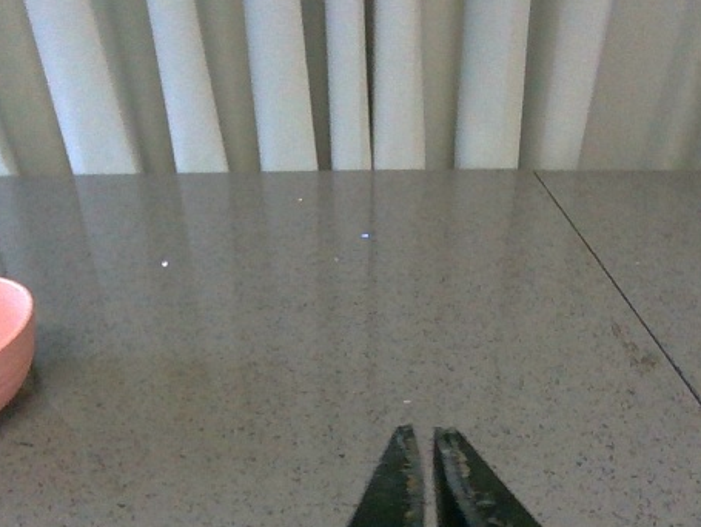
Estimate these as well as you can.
Comparing the spot at (657, 288) with the spot at (63, 518), the object at greater depth is the spot at (657, 288).
Depth comparison of the spot at (40, 259) and the spot at (481, 127): the farther is the spot at (481, 127).
Taking depth into account, the spot at (481, 127) and the spot at (692, 290) are 31.9 centimeters apart.
The depth gap between the spot at (692, 290) and the farther spot at (330, 50) is 21.0 centimeters.
Looking through the camera, the spot at (230, 475) is about 30.4 centimeters away.
